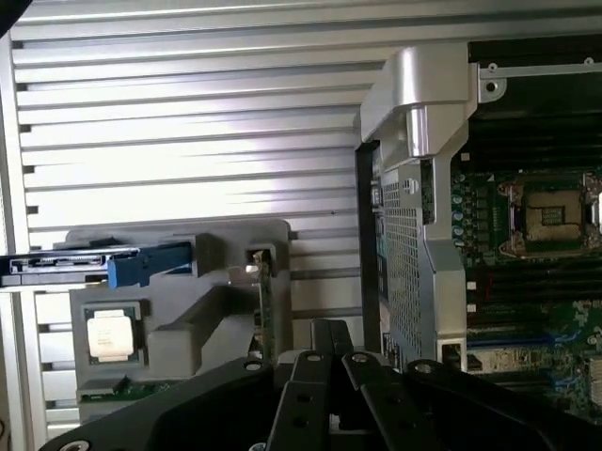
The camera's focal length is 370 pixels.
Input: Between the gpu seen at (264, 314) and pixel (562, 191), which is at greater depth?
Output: pixel (562, 191)
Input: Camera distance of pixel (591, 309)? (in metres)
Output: around 0.347 m
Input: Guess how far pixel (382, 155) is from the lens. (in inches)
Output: around 12.0 in
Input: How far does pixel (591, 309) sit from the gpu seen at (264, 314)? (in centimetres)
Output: around 30.9 cm
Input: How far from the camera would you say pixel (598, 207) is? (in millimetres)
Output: around 334 mm
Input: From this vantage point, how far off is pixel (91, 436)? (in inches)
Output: around 2.9 in
